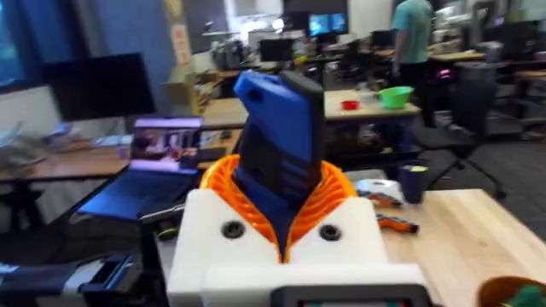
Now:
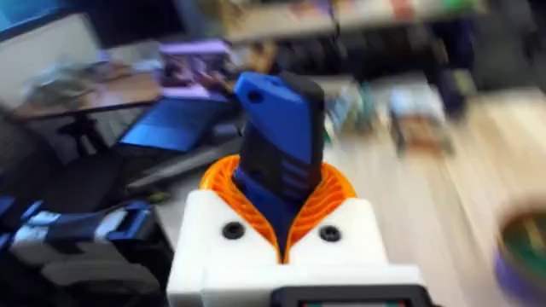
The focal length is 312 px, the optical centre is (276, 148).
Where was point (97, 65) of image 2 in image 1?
[54, 136]
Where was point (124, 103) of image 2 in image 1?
[80, 175]
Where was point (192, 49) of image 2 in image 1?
[167, 124]
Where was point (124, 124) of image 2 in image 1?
[71, 200]
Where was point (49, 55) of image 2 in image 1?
[3, 121]
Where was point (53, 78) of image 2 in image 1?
[4, 143]
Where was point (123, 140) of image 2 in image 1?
[78, 208]
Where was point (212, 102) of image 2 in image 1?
[180, 175]
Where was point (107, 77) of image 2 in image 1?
[64, 148]
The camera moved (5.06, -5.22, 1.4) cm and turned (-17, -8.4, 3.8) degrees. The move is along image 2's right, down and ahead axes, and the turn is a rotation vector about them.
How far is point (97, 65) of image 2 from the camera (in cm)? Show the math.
In image 1: (54, 136)
Lens distortion: small
With the camera's turn undone = (54, 136) rotated by (17, 8.4, -3.8) degrees = (105, 58)
Shift in x = 105 - 97 = 8 px, too small to triangulate
Depth by eye ≈ 193.0 cm
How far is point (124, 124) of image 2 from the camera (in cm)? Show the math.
In image 1: (71, 200)
Lens distortion: small
With the camera's turn undone = (71, 200) rotated by (17, 8.4, -3.8) degrees = (133, 117)
Shift in x = 133 - 124 = 9 px, too small to triangulate
Depth by eye ≈ 271.4 cm
